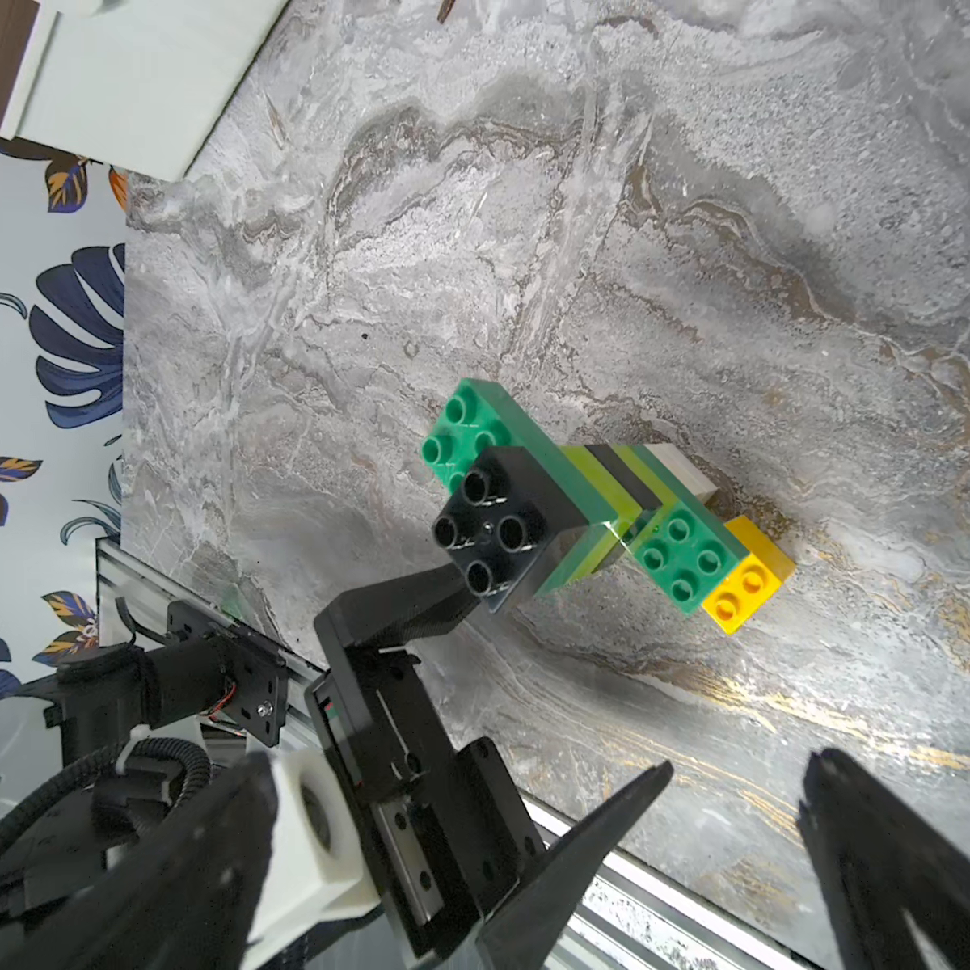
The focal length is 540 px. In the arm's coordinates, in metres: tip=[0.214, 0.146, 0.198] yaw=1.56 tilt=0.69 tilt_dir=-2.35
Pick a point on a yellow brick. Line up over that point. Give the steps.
Yellow brick: pixel (758, 577)
Spot straight below the gripper: (730, 612)
Offset right in the picture ≈ 0.009 m
Offset up in the picture ≈ 0.012 m
Picture right, in the arm's axes = (cos(yaw), sin(yaw)) = (cos(1.56), sin(1.56)) = (0.011, 1.000)
Picture up, in the arm's axes = (-sin(yaw), cos(yaw)) = (-1.000, 0.011)
Move = offset right · picture right + offset up · picture up = 0.009 · (0.011, 1.000) + 0.012 · (-1.000, 0.011) = (-0.012, 0.009) m
Goal = tip + move = (0.214, 0.146) + (-0.012, 0.009) = (0.202, 0.155) m
Distance to move = √((-0.012)² + 0.009²) = 0.015 m
Lined up already (within 0.02 m)? 0.015 < 0.02, so yes
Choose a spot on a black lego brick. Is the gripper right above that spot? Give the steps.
Black lego brick: pixel (510, 523)
Spot straight below the gripper: (730, 612)
Offset right in the picture ≈ -0.034 m
Offset up in the picture ≈ 0.038 m
Picture right, in the arm's axes = (cos(yaw), sin(yaw)) = (cos(1.56), sin(1.56)) = (0.011, 1.000)
Picture up, in the arm's axes = (-sin(yaw), cos(yaw)) = (-1.000, 0.011)
Move = offset right · picture right + offset up · picture up = -0.034 · (0.011, 1.000) + 0.038 · (-1.000, 0.011) = (-0.038, -0.034) m
Goal = tip + move = (0.214, 0.146) + (-0.038, -0.034) = (0.176, 0.112) m
Distance to move = √((-0.038)² + (-0.034)²) = 0.051 m
Lined up (within 0.02 m)? 0.051 ≥ 0.02, so no
